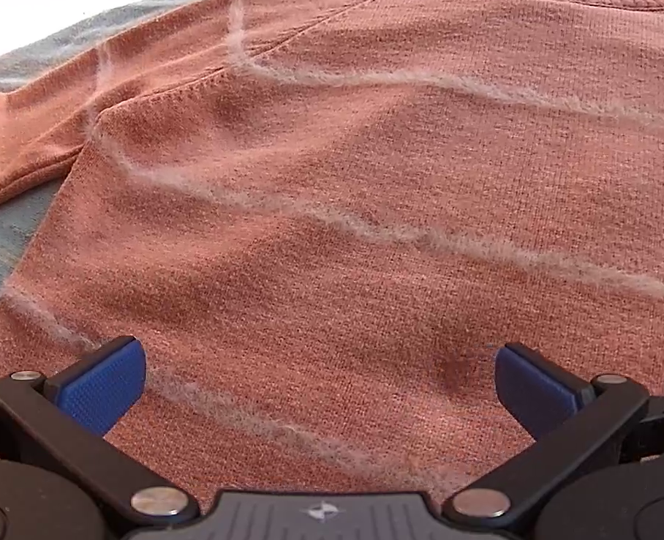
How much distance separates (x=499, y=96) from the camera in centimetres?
23.5

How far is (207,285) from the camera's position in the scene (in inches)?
8.50

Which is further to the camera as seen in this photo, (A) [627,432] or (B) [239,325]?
(B) [239,325]

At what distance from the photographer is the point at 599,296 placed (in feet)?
0.583

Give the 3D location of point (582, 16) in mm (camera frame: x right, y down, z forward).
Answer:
(138, -135, 251)

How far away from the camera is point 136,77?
310 millimetres

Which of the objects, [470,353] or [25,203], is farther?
[25,203]

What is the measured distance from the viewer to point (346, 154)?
234 millimetres

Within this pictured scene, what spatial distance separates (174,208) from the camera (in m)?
0.246

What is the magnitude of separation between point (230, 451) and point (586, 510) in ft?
0.476

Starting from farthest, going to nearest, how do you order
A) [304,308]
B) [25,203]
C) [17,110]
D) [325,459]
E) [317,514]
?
[17,110], [25,203], [304,308], [325,459], [317,514]

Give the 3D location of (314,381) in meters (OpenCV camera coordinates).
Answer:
(-0.006, 0.039, 0.187)

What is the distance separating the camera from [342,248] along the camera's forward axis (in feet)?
0.699

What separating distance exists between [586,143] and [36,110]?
0.352 meters

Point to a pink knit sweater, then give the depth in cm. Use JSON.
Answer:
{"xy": [451, 154], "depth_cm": 22.6}

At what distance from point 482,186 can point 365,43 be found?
0.381 ft

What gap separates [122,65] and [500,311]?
0.295m

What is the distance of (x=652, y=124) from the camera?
208 mm
